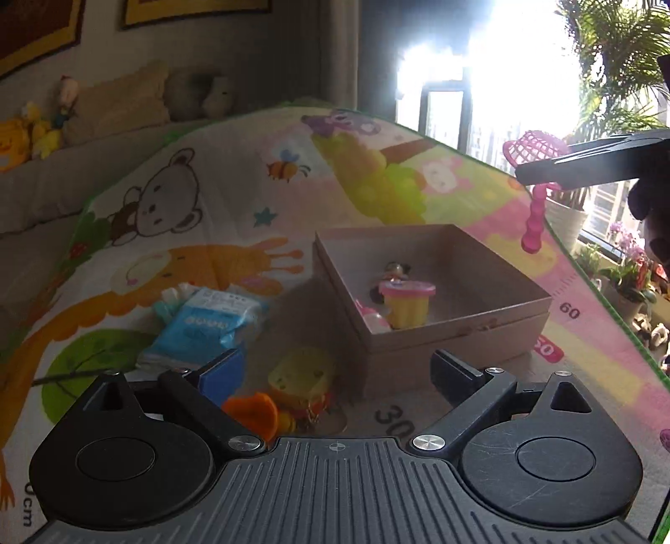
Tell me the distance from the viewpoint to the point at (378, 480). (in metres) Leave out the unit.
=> 0.050
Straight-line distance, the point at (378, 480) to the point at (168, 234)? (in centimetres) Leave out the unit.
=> 62.1
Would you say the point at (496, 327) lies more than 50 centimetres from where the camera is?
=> no
